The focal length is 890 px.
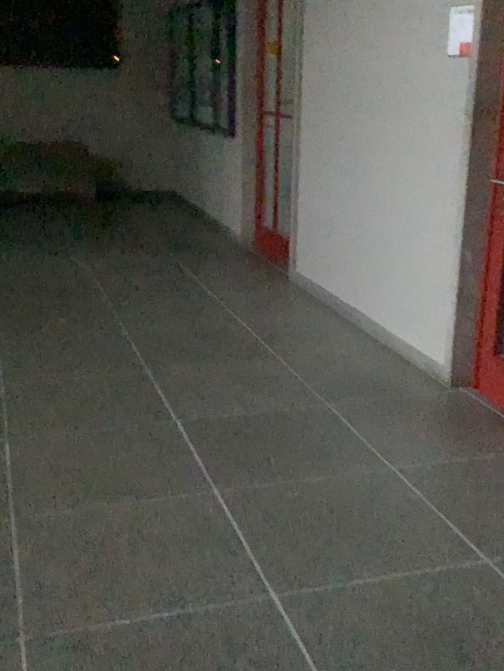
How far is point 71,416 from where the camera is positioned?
3.77 m

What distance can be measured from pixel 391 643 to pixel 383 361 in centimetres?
237

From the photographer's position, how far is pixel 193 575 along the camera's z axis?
262 centimetres

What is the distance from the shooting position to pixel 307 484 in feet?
10.5

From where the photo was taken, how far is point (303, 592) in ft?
8.35

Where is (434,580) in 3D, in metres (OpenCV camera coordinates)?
(0.53, 0.72, 2.61)

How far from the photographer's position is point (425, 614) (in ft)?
8.04

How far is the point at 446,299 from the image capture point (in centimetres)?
414

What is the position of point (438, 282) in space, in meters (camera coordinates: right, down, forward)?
(0.89, -0.26, 4.23)

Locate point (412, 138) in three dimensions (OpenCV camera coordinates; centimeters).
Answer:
(79, -97, 438)

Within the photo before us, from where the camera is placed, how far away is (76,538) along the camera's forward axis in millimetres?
2821

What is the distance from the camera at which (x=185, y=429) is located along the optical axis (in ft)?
12.0

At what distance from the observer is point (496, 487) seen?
3.19 m
